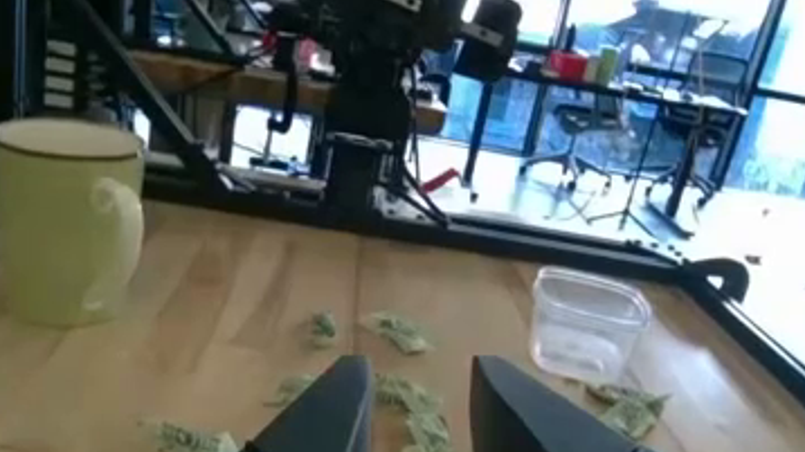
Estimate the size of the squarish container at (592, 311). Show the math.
Actual size ~ 7.4 cm
Edge pixels: (533, 312), (635, 341)
Size in the image = sqrt((635 - 533)**2 + (341 - 312)**2) = 106 px
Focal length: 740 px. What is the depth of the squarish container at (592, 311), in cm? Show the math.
Depth = focal length * actual size / size in the image = 740 * 7.4 / 106 = 51.7 cm
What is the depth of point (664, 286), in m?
0.773
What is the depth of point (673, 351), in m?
0.612
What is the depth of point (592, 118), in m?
4.042
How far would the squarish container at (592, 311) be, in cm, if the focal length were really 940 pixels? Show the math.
Depth = focal length * actual size / size in the image = 940 * 7.4 / 106 = 65.6 cm
